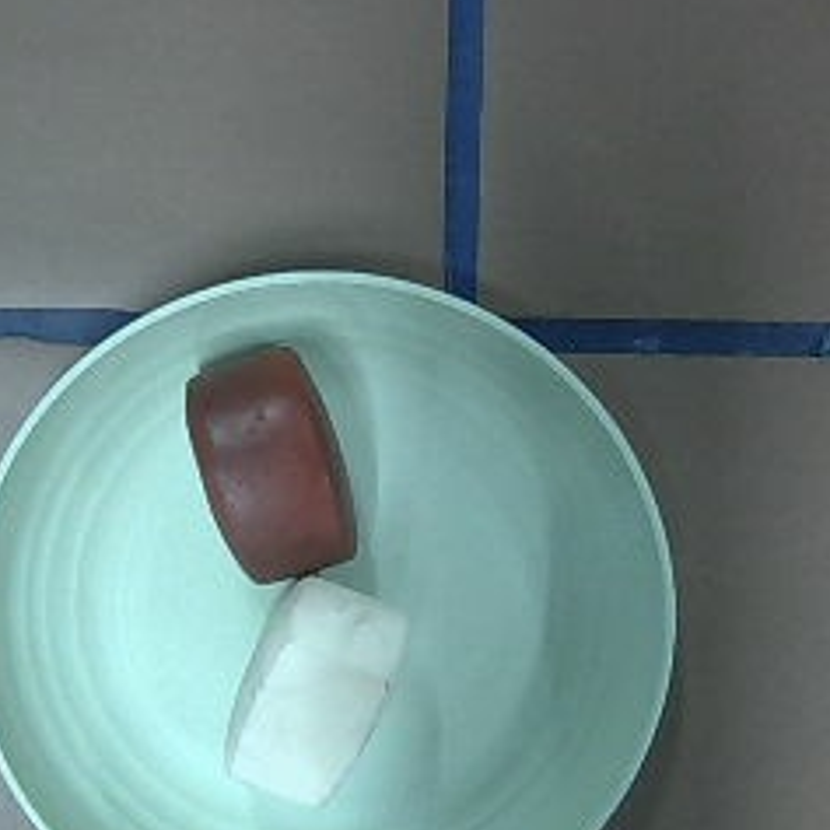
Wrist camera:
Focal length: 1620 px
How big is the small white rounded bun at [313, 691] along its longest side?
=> 6.0cm
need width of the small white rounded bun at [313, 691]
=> 3.7cm
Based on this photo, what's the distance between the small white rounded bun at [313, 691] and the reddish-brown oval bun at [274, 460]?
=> 6.2cm
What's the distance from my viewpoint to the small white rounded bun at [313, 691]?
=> 43.3cm
